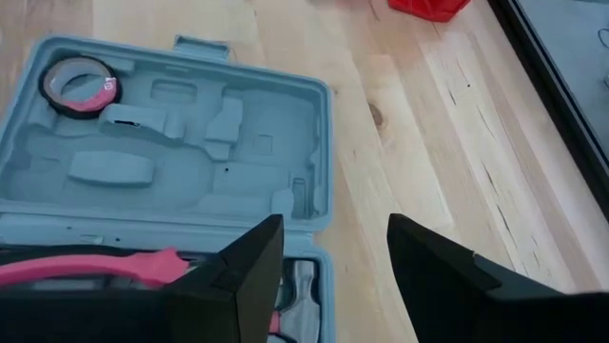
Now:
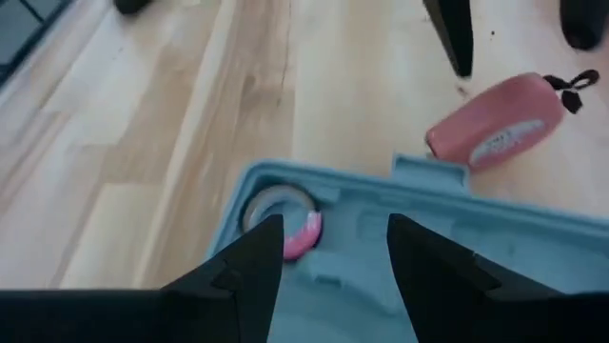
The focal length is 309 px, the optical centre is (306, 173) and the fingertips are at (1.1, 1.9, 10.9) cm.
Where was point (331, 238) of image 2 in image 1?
[129, 98]
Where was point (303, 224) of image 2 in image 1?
[101, 86]
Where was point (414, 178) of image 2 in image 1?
[191, 52]
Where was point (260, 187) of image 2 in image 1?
[57, 59]
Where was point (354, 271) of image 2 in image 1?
[145, 116]
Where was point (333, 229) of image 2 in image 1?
[130, 92]
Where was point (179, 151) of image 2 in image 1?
out of view
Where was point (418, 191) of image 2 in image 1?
[194, 60]
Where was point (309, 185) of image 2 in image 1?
[105, 57]
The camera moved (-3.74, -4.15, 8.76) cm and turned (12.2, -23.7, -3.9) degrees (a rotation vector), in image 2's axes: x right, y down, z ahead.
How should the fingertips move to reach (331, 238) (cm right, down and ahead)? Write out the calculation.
In image 1: (129, 98)
Lens distortion: small
Corrected for the turn = (129, 98) rotated by (-12.2, 23.7, 3.9) degrees = (278, 165)
Parallax in y = 165 - 238 = -73 px
Pixels from centre = 165 - 173 = -8 px
Depth = (focal length × move down - pixels from centre × move ahead) / parallax = (309 × (-4.15) - (-8) × 8.76) / (-73) = (-1282.35 - (-70.08)) / (-73) = -1212.27 / (-73) = 16.6 cm
Right of the camera = (x - centre x) × depth / focal length = (331 - 306) × 16.6 / 309 = 1.3 cm
Down from the camera = (y - centre y) × depth / focal length = (238 - 173) × 16.6 / 309 = 3.5 cm
Offset = (right, down, depth) - fingertips = (1.3, 3.5, 16.6) - (1.1, 1.9, 10.9) = (0.2, 1.6, 5.7) cm
Between the fingers? no
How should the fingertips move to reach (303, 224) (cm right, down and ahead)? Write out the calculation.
In image 1: (101, 86)
Lens distortion: small
Corrected for the turn = (101, 86) rotated by (-12.2, 23.7, 3.9) degrees = (259, 155)
Parallax in y = 155 - 224 = -69 px
Pixels from centre = 155 - 173 = -18 px
Depth = (focal length × move down - pixels from centre × move ahead) / parallax = (309 × (-4.15) - (-18) × 8.76) / (-69) = (-1282.35 - (-157.68)) / (-69) = -1124.67 / (-69) = 16.3 cm
Right of the camera = (x - centre x) × depth / focal length = (303 - 306) × 16.3 / 309 = -0.2 cm
Down from the camera = (y - centre y) × depth / focal length = (224 - 173) × 16.3 / 309 = 2.7 cm
Offset = (right, down, depth) - fingertips = (-0.2, 2.7, 16.3) - (1.1, 1.9, 10.9) = (-1.3, 0.8, 5.4) cm
Between the fingers? no
